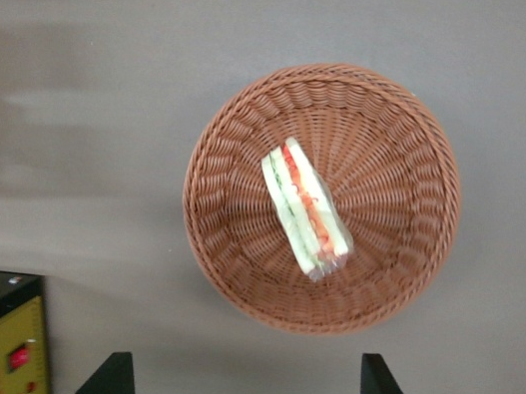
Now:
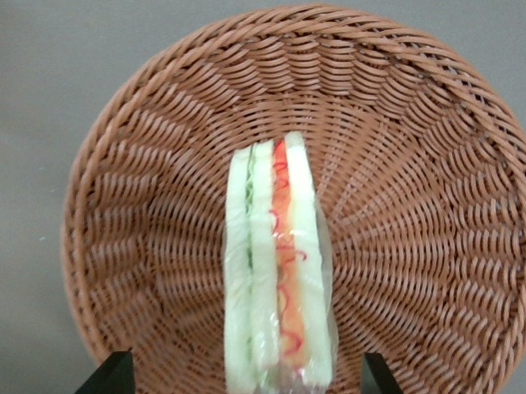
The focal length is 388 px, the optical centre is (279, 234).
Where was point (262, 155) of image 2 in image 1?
[276, 156]
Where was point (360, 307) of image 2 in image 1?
[364, 221]
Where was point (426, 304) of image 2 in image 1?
[402, 205]
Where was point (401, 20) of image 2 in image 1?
[326, 49]
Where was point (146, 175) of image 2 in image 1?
[217, 191]
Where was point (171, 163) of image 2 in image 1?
[228, 179]
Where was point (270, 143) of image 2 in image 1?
[279, 148]
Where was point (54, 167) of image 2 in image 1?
[163, 207]
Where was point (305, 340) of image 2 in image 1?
[330, 236]
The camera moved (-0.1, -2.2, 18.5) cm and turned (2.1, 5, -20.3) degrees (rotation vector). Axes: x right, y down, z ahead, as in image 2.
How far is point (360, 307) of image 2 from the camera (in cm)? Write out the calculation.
In image 1: (364, 221)
Lens distortion: small
Corrected for the turn = (364, 221) rotated by (-2.1, -5, 20.3) degrees = (327, 259)
Shift in y = 259 - 307 = -48 px
Pixels from centre = 259 - 234 = 25 px
Depth = (focal length * move down - pixels from centre * move ahead) / shift = (388 * (-2.2) - 25 * 18.5) / (-48) = (-853.6 - 462.5) / (-48) = -1316.1 / (-48) = 27.4 cm
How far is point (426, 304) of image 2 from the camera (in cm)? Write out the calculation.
In image 1: (402, 205)
Lens distortion: small
Corrected for the turn = (402, 205) rotated by (-2.1, -5, 20.3) degrees = (366, 257)
Shift in x = 366 - 426 = -60 px
Pixels from centre = 366 - 279 = 87 px
Depth = (focal length * move right - pixels from centre * move ahead) / shift = (388 * (-0.1) - 87 * 18.5) / (-60) = (-38.8 - 1609.5) / (-60) = -1648.3 / (-60) = 27.5 cm
